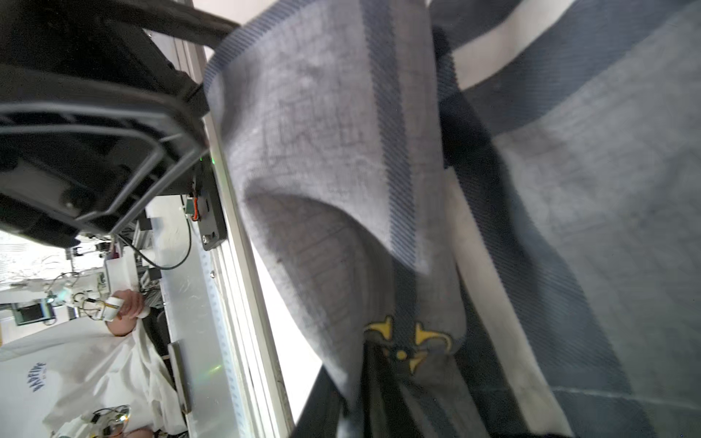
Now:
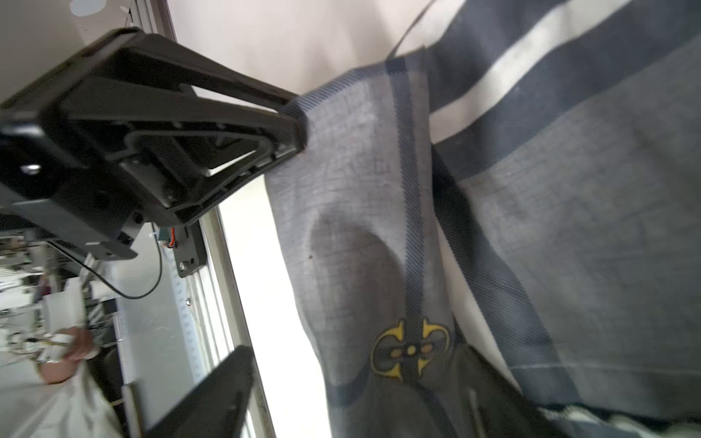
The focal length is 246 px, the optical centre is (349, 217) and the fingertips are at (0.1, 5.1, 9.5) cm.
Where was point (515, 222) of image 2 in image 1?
[576, 194]
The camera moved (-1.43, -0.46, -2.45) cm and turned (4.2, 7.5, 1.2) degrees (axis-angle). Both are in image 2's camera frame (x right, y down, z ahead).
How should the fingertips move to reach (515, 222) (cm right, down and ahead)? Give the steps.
Same point in image 1: (576, 194)
Lens distortion: small
Corrected for the turn = (576, 194) rotated by (-4.2, -7.5, -1.2) degrees = (521, 210)
Parallax in y = 210 - 222 = -12 px
Pixels from centre = 210 - 217 = -7 px
Depth = (focal length * move down - pixels from centre * move ahead) / parallax = (246 * (-0.46) - (-7) * (-2.45)) / (-12) = (-113.16 - 17.15) / (-12) = -130.31 / (-12) = 10.9 cm
Right of the camera = (x - centre x) * depth / focal length = (515 - 349) * 10.9 / 246 = 7.4 cm
Down from the camera = (y - centre y) * depth / focal length = (222 - 217) * 10.9 / 246 = 0.2 cm
Offset = (right, down, depth) - fingertips = (7.4, 0.2, 10.9) - (0.1, 5.1, 9.5) = (7.3, -4.9, 1.4) cm
Between the fingers? no
